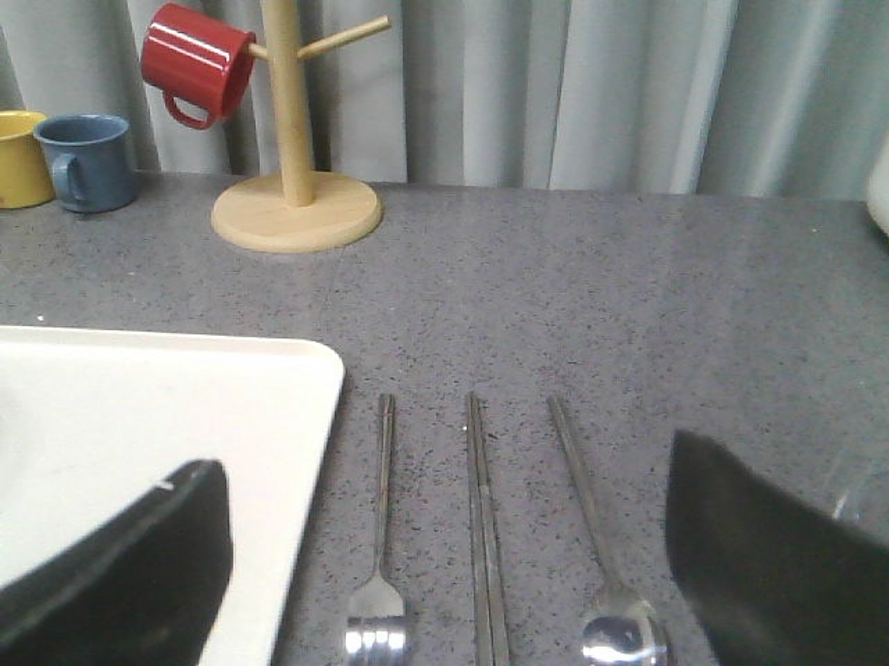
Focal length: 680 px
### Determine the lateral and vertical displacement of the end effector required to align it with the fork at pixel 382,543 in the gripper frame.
3.2 centimetres left and 14.5 centimetres down

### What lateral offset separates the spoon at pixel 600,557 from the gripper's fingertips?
7.2 centimetres right

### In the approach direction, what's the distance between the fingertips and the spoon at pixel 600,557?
16.9 centimetres

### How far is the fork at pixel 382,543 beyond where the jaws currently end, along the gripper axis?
17.1 centimetres

